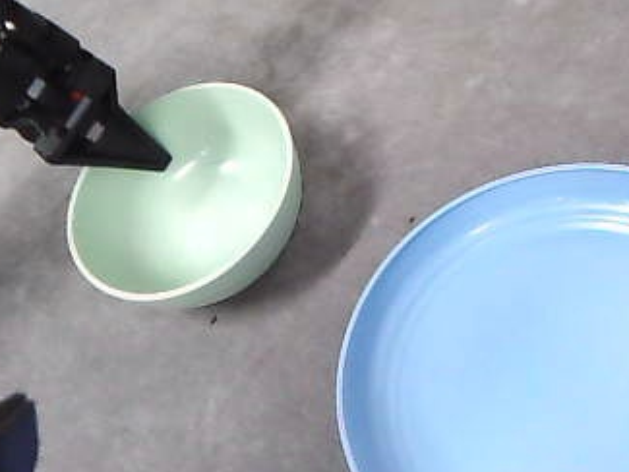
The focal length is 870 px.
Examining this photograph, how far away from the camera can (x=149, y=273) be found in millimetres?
488

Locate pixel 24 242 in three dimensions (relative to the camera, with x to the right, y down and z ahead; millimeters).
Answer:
(-188, 4, 580)

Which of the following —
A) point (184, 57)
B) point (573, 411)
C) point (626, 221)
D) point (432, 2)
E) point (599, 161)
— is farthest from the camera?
point (184, 57)

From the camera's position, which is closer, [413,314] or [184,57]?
[413,314]

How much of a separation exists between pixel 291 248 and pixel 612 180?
0.579 feet

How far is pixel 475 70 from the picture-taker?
50.4cm

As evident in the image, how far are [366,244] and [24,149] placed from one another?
301 mm

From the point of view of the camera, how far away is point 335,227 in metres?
0.481

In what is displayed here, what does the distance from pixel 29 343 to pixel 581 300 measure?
319 millimetres

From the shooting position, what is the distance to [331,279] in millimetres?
462

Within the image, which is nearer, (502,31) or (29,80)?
(29,80)

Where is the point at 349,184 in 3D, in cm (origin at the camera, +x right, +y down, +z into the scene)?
(2.0, -2.9, 49.4)

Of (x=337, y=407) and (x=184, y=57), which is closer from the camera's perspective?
(x=337, y=407)

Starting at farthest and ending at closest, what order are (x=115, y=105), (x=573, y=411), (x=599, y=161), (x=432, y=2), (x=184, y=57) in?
(x=184, y=57) → (x=432, y=2) → (x=115, y=105) → (x=599, y=161) → (x=573, y=411)

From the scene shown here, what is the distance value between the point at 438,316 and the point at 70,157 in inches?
8.53

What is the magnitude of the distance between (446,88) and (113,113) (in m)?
0.190

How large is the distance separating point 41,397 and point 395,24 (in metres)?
0.310

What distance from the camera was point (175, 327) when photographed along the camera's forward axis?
0.487 meters

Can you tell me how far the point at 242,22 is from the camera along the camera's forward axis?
0.624 m

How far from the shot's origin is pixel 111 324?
508 millimetres

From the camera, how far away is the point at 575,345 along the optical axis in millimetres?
384

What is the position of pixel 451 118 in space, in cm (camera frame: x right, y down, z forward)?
(7.8, -6.7, 49.1)

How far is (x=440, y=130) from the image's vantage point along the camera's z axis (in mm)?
489
